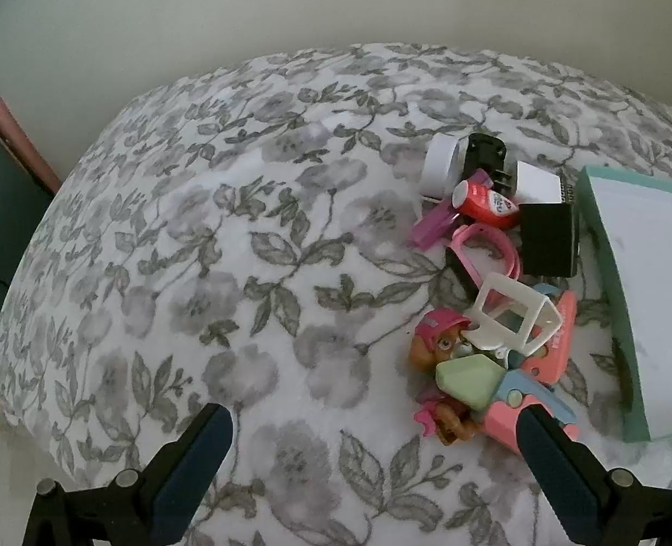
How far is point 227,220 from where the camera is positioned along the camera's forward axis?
0.30 metres

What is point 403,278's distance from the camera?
0.764 feet

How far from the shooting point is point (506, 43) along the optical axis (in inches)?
14.78

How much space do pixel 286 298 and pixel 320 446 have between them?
0.11m

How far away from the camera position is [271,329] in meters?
0.24

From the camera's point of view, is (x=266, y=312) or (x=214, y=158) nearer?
(x=266, y=312)

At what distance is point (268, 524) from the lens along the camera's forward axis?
16.8 cm

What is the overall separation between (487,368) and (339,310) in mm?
110

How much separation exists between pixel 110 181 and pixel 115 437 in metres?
0.39

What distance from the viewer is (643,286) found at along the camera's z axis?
7.11 inches

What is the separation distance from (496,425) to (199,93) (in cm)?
61.9

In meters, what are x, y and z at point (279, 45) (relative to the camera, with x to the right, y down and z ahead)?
(-0.112, -0.412, 0.498)

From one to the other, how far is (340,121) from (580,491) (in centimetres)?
35.9

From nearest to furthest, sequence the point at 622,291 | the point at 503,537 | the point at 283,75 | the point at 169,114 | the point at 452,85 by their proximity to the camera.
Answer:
the point at 503,537, the point at 622,291, the point at 452,85, the point at 283,75, the point at 169,114

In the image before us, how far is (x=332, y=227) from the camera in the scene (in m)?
0.27

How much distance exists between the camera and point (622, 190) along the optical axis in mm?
219

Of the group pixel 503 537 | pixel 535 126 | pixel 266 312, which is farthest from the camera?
pixel 535 126

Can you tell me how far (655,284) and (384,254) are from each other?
230 mm

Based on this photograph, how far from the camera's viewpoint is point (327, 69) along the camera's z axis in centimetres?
42.1

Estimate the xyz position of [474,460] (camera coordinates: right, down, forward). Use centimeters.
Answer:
(8.1, 11.0, 16.3)

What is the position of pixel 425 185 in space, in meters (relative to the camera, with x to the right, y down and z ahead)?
(0.066, -0.068, 0.244)

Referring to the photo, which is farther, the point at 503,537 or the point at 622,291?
the point at 622,291
